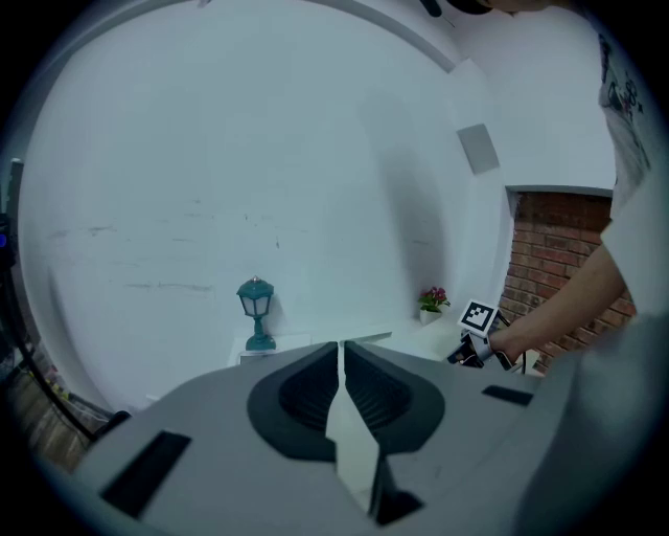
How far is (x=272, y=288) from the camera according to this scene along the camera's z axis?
1.095ft

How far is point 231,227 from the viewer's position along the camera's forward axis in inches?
12.67

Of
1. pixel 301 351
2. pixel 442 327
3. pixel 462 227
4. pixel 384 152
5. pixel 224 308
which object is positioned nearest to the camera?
pixel 301 351

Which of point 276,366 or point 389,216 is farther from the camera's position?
point 389,216

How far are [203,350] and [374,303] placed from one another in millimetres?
549

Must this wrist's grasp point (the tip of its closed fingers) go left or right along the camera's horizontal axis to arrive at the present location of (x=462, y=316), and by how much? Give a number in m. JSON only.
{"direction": "right", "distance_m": 0.249}

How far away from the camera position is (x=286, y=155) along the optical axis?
0.329 m

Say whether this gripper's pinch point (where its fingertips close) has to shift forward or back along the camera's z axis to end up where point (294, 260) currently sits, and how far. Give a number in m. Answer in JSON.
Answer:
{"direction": "forward", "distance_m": 0.281}

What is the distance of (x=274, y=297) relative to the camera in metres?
0.391

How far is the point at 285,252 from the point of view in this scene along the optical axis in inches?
14.96

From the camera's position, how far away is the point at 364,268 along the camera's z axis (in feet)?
1.537

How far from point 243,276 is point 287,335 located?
0.684 feet

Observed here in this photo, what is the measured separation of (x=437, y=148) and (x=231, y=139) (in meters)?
0.709

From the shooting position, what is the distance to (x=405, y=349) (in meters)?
0.410

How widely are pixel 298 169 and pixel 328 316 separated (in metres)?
0.412

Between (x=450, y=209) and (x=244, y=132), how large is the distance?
2.504 ft

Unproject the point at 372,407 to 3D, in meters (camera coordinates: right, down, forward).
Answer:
(0.021, 0.084, 0.074)

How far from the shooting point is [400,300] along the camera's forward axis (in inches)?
21.75

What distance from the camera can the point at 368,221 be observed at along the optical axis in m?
0.442

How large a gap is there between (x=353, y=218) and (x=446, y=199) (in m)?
0.449

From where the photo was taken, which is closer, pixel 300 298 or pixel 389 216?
pixel 300 298

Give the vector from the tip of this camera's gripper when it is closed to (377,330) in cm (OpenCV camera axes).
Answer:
(13.0, 16.4, 39.5)

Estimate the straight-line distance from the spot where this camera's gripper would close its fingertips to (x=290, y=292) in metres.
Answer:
0.322

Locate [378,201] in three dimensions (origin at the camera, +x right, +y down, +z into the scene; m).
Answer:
(0.124, -0.193, 0.441)

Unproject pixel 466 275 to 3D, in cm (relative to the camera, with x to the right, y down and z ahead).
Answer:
(65.3, 4.8, 66.6)

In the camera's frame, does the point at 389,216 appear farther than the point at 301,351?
Yes

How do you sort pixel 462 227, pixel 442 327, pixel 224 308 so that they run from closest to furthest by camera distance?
1. pixel 224 308
2. pixel 442 327
3. pixel 462 227
